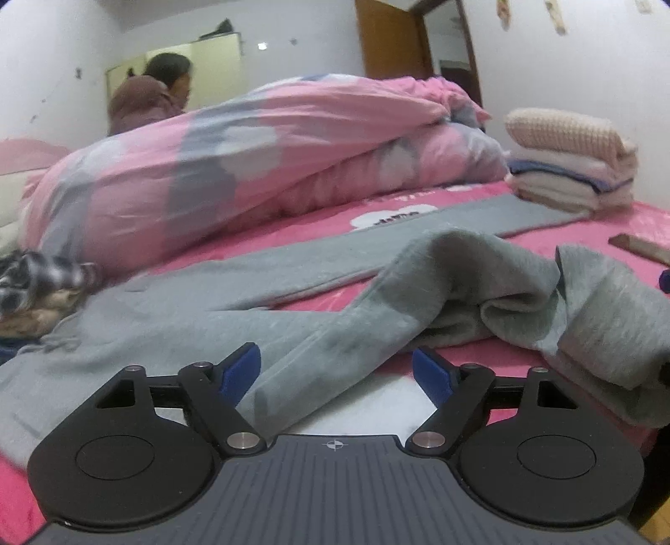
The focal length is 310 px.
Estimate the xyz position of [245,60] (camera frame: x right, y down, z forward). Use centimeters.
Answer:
(-76.4, -180.3, 208.8)

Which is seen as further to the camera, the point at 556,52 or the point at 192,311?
the point at 556,52

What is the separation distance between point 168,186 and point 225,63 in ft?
6.114

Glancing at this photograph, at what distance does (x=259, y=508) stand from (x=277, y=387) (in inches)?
5.18

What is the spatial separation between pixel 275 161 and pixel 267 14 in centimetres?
248.1

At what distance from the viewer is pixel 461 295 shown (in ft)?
0.678

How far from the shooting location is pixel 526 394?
0.236 ft

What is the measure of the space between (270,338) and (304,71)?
106.23 inches

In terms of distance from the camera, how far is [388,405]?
180mm

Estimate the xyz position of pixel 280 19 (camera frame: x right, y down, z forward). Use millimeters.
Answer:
(-489, -2204, 2001)

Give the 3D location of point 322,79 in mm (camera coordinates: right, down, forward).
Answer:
(-34, -461, 630)

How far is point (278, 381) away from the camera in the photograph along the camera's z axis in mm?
173

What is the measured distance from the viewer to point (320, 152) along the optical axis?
0.631 meters

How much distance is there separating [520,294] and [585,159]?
1.628ft

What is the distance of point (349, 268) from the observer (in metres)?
0.381

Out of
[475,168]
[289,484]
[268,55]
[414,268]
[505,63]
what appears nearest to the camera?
[289,484]

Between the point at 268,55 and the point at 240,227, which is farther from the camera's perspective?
the point at 268,55

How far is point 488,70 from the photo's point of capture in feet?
5.360

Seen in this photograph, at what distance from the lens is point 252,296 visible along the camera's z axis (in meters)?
0.327

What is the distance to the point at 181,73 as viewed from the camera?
850 mm

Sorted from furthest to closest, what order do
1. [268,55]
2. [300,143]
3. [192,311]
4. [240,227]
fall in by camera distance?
[268,55]
[240,227]
[300,143]
[192,311]

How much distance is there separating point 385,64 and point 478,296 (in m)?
2.641

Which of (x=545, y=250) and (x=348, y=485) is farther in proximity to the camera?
(x=545, y=250)
